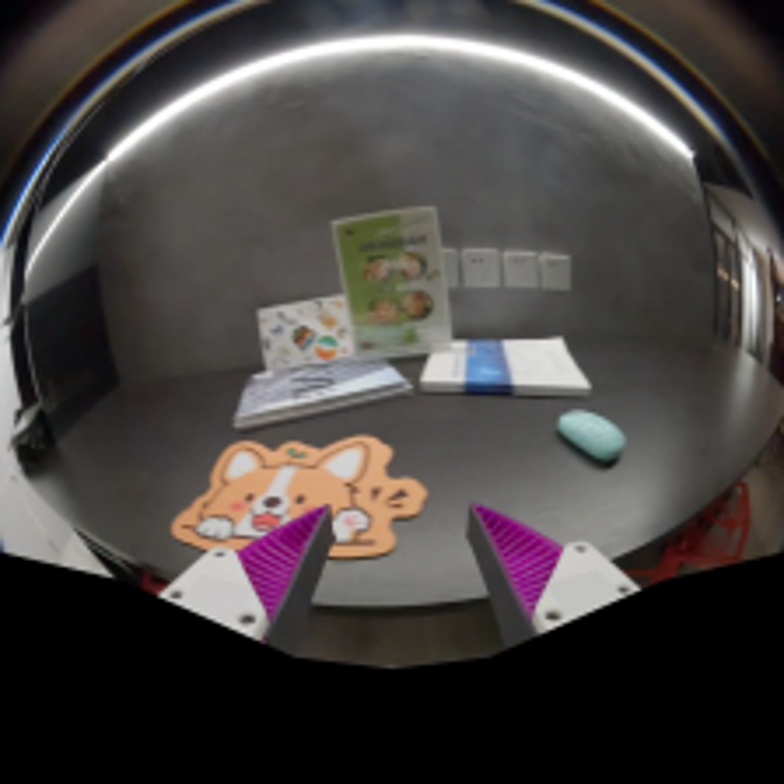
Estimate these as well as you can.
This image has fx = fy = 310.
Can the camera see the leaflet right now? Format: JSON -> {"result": true}
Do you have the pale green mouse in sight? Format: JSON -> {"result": true}
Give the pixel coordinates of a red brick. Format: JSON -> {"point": null}
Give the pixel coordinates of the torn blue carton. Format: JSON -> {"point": null}
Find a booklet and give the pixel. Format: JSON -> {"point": [509, 365]}
